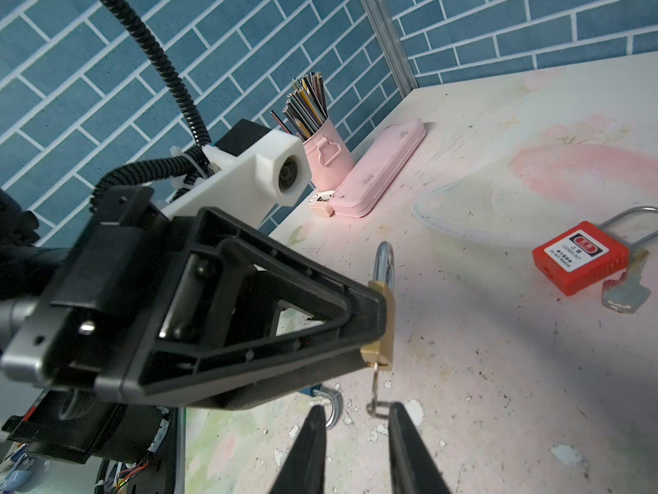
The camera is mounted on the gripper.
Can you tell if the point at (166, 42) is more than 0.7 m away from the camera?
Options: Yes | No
No
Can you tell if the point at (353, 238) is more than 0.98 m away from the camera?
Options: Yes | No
No
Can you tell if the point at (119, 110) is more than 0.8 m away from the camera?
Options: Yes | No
No
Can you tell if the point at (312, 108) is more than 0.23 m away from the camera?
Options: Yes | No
Yes
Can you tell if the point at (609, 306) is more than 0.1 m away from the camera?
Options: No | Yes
Yes
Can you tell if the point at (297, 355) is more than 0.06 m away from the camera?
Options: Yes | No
Yes
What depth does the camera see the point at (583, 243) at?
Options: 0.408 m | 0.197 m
0.197 m
